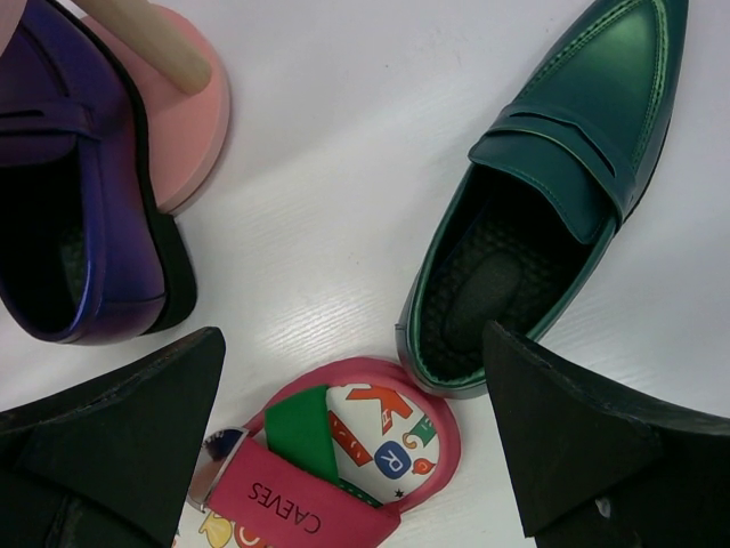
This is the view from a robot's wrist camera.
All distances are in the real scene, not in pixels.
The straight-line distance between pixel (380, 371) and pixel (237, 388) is 11.8 cm.
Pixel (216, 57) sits 34.7 cm from the camera.
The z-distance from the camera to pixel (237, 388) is 34.2 cm.
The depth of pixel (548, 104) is 25.1 cm.
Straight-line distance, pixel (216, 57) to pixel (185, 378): 31.0 cm.
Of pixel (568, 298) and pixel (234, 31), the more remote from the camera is pixel (234, 31).
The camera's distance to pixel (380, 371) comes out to 29.6 cm.
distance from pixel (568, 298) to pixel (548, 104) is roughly 11.0 cm
